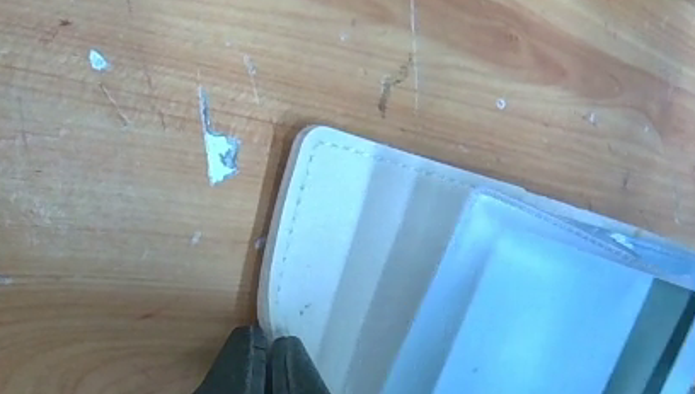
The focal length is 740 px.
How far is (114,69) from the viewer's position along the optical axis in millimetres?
124

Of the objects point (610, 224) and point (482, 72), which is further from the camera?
point (610, 224)

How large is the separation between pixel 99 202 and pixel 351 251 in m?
0.057

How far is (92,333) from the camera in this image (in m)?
0.127

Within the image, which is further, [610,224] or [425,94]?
[610,224]

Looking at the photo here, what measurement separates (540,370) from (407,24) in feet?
0.322

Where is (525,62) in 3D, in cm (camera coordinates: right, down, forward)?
(4.4, -3.3, 19.3)

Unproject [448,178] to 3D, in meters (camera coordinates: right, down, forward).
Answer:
(0.023, -0.004, 0.173)

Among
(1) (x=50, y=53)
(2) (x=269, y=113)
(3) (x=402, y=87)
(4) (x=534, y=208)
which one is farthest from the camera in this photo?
(4) (x=534, y=208)

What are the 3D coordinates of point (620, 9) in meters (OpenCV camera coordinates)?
(0.075, -0.051, 0.216)

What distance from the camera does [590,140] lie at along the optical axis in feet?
0.709

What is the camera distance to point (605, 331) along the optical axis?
210 millimetres

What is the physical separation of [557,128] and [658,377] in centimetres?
7.8

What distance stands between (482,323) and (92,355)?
0.099 meters

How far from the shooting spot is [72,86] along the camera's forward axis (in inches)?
4.71

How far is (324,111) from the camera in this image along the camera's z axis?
15.4 cm

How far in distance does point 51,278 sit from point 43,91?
31mm

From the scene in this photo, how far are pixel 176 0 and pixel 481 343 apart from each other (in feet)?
0.365

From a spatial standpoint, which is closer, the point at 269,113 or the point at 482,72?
the point at 269,113

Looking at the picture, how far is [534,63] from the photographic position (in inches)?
7.69

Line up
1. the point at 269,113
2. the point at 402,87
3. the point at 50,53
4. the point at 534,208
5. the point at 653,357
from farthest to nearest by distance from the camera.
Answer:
the point at 653,357, the point at 534,208, the point at 402,87, the point at 269,113, the point at 50,53

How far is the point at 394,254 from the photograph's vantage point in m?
0.167

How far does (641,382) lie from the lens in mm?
217
